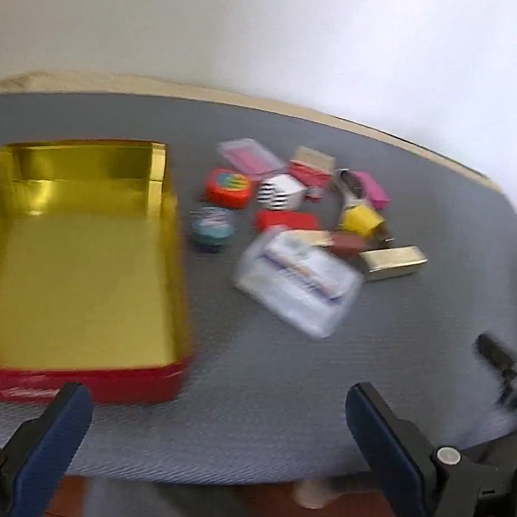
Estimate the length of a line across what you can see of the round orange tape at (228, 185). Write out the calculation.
Physical size ≈ 4.7 cm
Opposite edges: (205, 181), (251, 196)
Size in the image = √((251 - 205)² + (196 - 181)²) = 48 px
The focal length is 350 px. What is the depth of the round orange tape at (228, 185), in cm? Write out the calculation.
Distance from the camera = focal length × physical size / size in the image = 350 × 4.7 / 48 = 34.3 cm
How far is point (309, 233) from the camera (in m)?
0.303
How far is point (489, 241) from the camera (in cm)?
42.3
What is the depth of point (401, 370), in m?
0.256
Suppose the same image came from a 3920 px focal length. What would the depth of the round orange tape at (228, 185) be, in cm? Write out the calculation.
Distance from the camera = focal length × physical size / size in the image = 3920 × 4.7 / 48 = 383.8 cm
